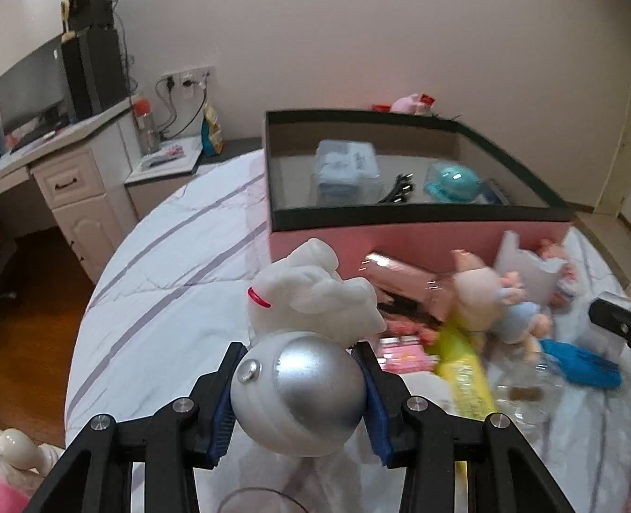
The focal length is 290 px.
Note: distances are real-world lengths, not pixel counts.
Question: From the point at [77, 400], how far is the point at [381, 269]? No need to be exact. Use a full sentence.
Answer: From the point at [77, 400] to the point at [381, 269] it is 194mm.

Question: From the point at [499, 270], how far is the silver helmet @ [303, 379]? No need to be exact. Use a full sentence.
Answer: From the point at [499, 270] to the silver helmet @ [303, 379] it is 164mm.

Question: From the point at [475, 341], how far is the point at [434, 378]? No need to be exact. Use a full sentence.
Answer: From the point at [475, 341] to the point at [434, 378] it is 52mm.

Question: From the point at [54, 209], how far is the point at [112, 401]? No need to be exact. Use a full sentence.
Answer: From the point at [54, 209] to the point at [112, 401] it is 1110mm.

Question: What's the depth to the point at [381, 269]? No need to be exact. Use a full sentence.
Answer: In camera coordinates, the point at [381, 269] has a depth of 146mm.

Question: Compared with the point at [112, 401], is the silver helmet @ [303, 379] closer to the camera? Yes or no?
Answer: yes

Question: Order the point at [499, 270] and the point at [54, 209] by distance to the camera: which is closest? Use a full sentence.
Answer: Of the point at [499, 270] and the point at [54, 209], the lower depth value goes to the point at [499, 270].

